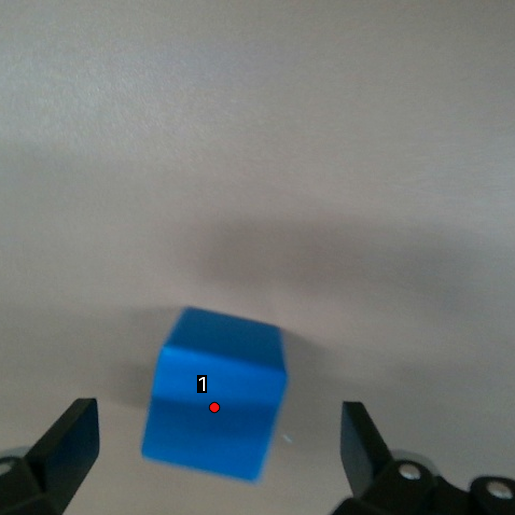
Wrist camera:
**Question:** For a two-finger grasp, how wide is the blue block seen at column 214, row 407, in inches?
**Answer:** 2.0 inches

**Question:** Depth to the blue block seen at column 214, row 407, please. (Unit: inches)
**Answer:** 6.4 inches

